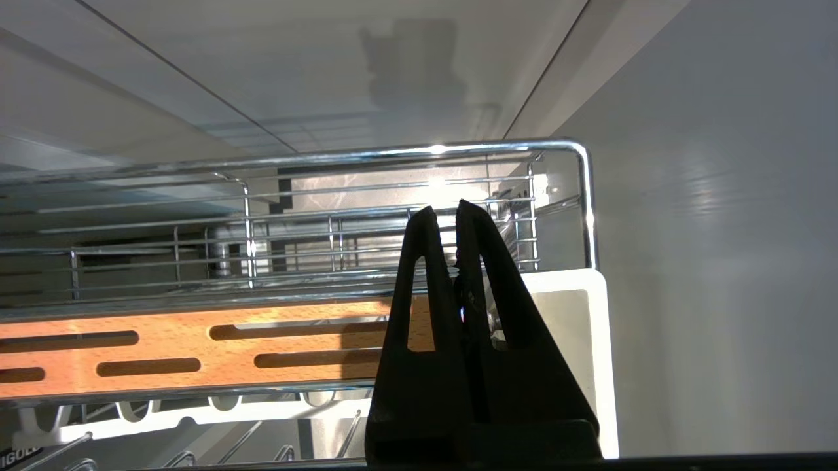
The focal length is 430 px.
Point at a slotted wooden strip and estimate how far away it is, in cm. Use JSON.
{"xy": [173, 334], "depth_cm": 24.6}
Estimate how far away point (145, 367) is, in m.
0.250
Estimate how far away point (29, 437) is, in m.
0.317
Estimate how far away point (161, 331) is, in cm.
24.7
